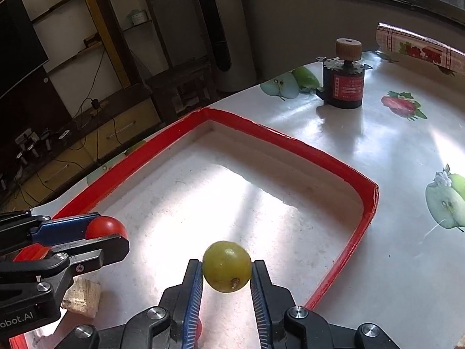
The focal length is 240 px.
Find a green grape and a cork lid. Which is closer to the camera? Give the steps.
Green grape: at (227, 266), depth: about 11.3 cm
Cork lid: at (348, 50), depth: about 21.8 cm
Comparison: 11.3 < 21.8
Closer to the camera: green grape
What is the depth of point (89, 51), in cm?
138.7
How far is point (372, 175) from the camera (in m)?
0.202
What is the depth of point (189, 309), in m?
0.083
